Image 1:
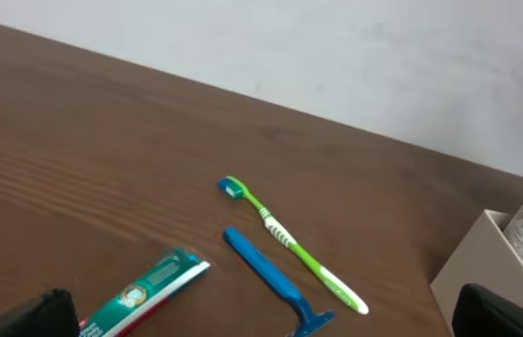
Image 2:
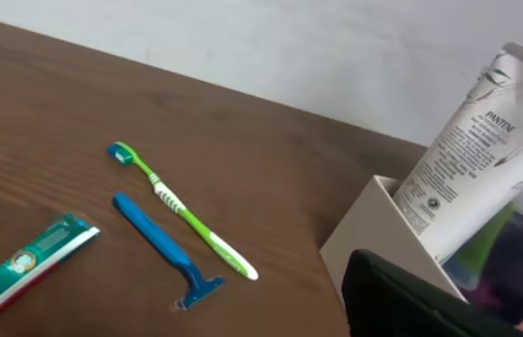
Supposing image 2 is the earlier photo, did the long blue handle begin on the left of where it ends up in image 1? yes
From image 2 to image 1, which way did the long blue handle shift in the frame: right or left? right
